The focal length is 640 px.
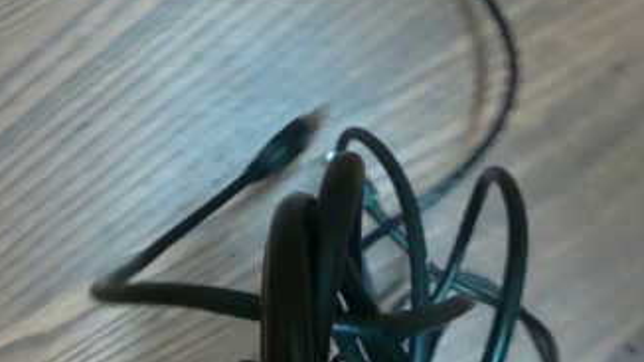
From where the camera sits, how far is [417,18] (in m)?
0.32

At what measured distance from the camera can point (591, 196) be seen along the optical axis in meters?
0.33

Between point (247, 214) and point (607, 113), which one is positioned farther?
point (607, 113)

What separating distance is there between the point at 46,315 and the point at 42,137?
8.3 cm

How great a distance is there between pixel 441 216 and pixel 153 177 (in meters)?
0.14

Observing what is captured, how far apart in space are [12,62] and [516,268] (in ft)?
0.85

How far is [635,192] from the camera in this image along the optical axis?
32.8cm

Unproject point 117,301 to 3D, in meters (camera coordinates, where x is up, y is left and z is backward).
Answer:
(-0.056, 0.095, -0.297)

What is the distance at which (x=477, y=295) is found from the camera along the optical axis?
314mm

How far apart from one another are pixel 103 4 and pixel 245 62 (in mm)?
74

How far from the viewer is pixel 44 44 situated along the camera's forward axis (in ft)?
0.99

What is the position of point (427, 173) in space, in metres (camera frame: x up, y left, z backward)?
(0.004, -0.051, -0.317)

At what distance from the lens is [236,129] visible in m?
0.31

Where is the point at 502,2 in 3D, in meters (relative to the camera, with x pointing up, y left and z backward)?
(0.090, -0.091, -0.328)

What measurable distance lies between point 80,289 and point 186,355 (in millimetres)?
58

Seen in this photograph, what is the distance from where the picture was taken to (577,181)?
32.5 cm

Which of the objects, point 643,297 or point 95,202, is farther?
point 643,297

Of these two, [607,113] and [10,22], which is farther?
[607,113]

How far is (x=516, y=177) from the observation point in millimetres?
322

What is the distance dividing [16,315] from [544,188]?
0.26m

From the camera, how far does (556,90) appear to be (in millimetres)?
327
